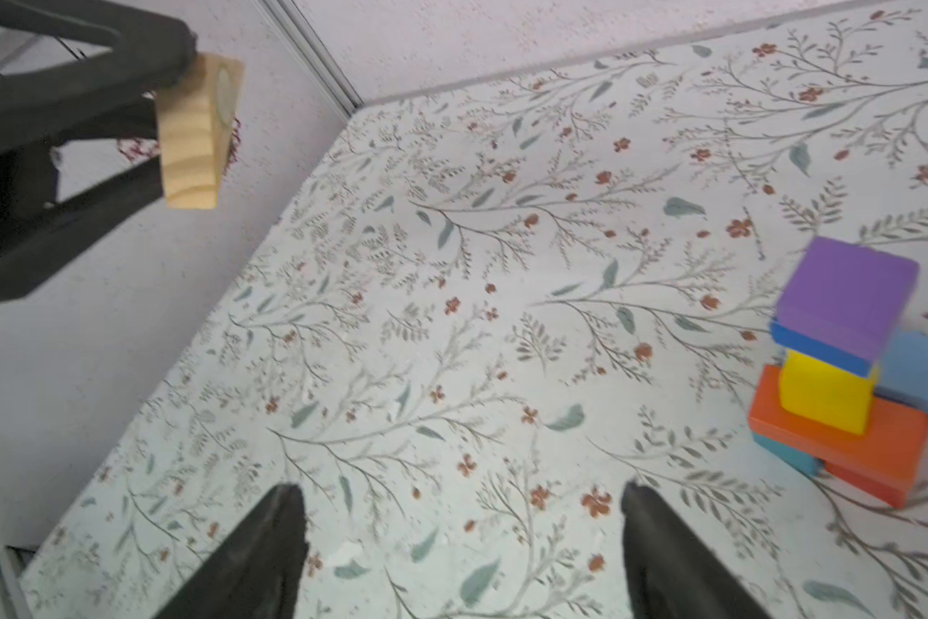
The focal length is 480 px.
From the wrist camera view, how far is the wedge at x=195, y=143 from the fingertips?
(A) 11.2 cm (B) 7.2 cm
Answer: A
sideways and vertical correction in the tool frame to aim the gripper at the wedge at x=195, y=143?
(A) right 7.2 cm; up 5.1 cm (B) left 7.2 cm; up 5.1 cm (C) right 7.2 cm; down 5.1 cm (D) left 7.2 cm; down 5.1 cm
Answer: B
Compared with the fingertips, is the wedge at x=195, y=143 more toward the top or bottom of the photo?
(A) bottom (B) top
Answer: B
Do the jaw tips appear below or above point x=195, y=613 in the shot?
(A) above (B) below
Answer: A
